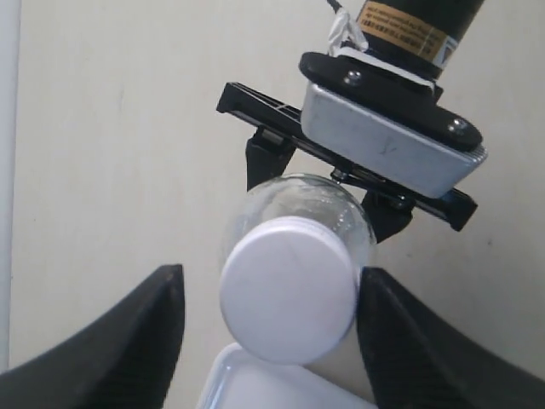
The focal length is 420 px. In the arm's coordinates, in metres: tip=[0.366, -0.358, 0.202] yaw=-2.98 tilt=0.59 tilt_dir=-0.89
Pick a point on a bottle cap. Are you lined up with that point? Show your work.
Bottle cap: pixel (288, 298)
Spot straight below the gripper: (276, 297)
Offset right in the image ≈ 0.004 m
Offset up in the image ≈ 0.000 m
Image right, in the arm's axes = (cos(yaw), sin(yaw)) = (cos(-2.98), sin(-2.98)) = (-0.987, -0.161)
Image up, in the arm's axes = (-sin(yaw), cos(yaw)) = (0.161, -0.987)
Move = offset right * image right + offset up * image up = 0.004 * (-0.987, -0.161) + 0.000 * (0.161, -0.987) = (-0.004, -0.001) m
New position = tip + move = (0.366, -0.358) + (-0.004, -0.001) = (0.362, -0.359) m
Length of the move = sqrt((-0.004)^2 + (-0.001)^2) = 0.004 m
Lined up (within 0.02 m)? 0.004 < 0.02, so yes
